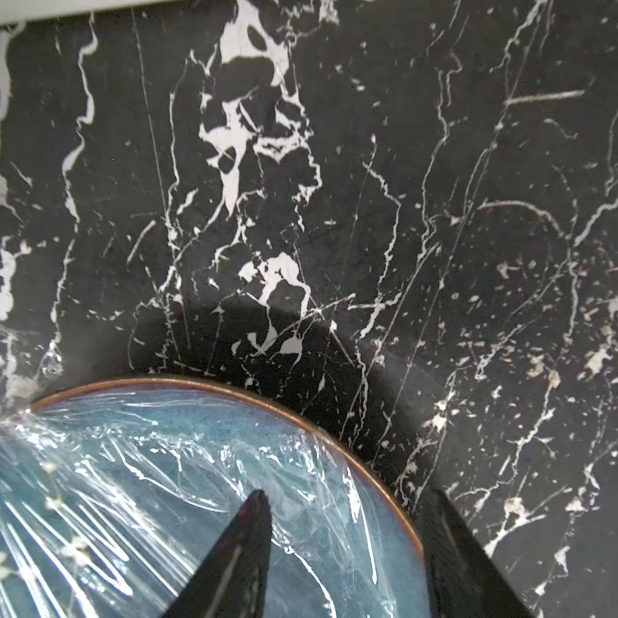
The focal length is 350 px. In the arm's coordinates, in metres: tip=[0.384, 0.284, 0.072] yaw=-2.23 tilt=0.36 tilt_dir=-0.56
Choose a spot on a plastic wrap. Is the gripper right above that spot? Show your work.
Plastic wrap: at (81, 505)
Where the gripper would land: (354, 418)
Gap right in the image ~ -0.114 m
Gap up in the image ~ -0.033 m
Image right, in the arm's axes = (cos(yaw), sin(yaw)) = (cos(-2.23), sin(-2.23)) = (-0.612, -0.790)
Image up, in the arm's axes = (-sin(yaw), cos(yaw)) = (0.790, -0.612)
Move = gap right * image right + gap up * image up = -0.114 * (-0.612, -0.790) + (-0.033) * (0.790, -0.612) = (0.044, 0.110) m
Goal = tip + move = (0.384, 0.284) + (0.044, 0.110) = (0.428, 0.394) m
Length of the move = sqrt(0.044**2 + 0.110**2) = 0.118 m
Lined up (within 0.02 m)? 0.118 >= 0.02, so no
